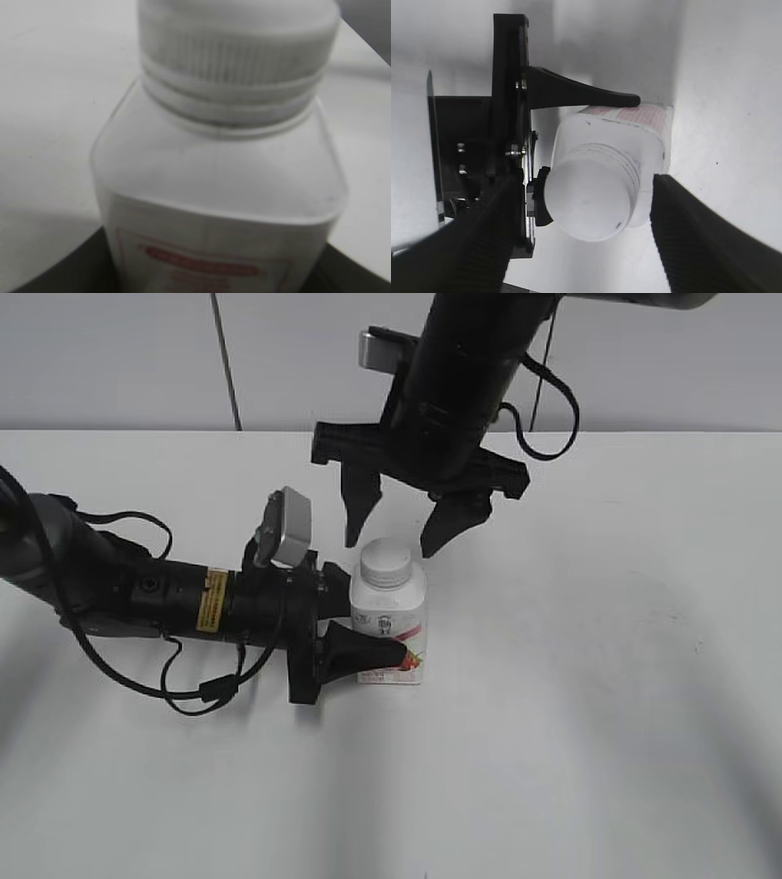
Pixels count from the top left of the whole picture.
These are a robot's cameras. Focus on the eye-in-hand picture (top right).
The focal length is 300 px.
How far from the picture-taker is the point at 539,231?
297 mm

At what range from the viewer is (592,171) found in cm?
12.1

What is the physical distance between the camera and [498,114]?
0.167 metres

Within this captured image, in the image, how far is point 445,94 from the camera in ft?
0.896

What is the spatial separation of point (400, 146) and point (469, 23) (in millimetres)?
170

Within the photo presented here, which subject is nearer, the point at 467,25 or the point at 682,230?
the point at 682,230

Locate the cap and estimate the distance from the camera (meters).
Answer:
(589, 198), 0.123 meters

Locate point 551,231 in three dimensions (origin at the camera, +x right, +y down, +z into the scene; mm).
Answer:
(-36, 94, 293)

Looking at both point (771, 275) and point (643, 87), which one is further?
point (643, 87)

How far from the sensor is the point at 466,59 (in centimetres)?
25.6

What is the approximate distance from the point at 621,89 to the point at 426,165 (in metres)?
0.152

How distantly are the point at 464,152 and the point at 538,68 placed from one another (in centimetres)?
6.1

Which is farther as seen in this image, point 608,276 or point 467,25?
point 608,276

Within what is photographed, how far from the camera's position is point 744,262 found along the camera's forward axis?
0.215 feet

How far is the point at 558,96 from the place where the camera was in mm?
177

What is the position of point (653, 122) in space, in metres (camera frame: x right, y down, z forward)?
(0.035, -0.007, 0.161)

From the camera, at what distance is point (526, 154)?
0.656 ft

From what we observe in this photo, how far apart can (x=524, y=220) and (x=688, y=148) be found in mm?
132
